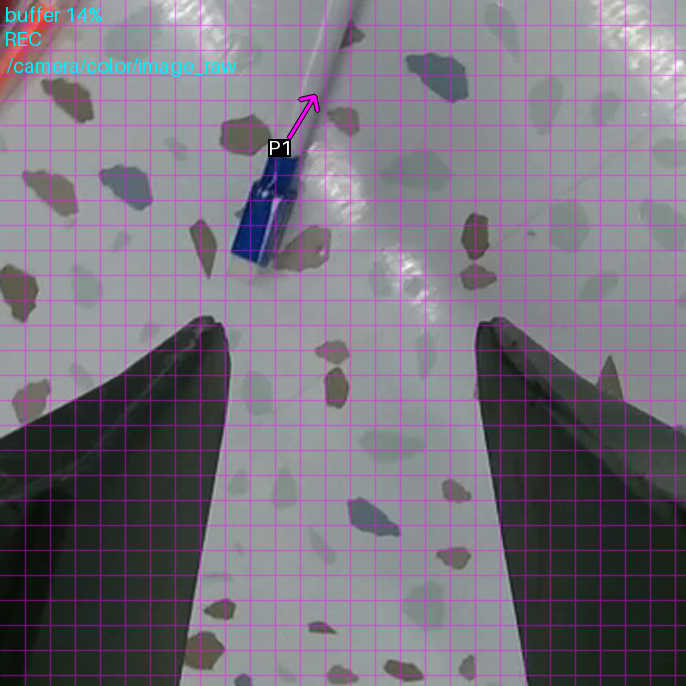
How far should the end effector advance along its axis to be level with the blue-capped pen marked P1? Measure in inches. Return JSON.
{"result_in": 3.7}
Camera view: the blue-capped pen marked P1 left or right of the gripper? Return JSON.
{"result": "left"}
